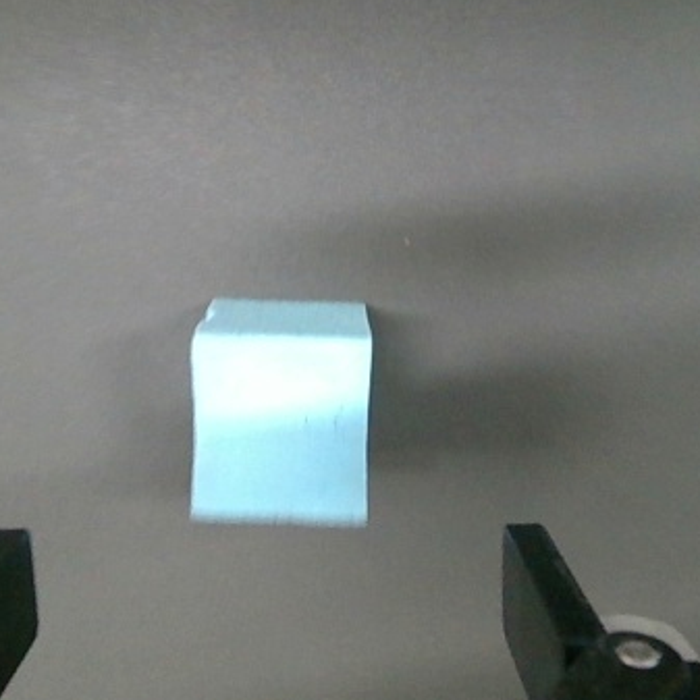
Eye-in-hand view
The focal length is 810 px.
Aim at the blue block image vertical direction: up
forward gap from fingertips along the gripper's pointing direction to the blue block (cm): 9.2
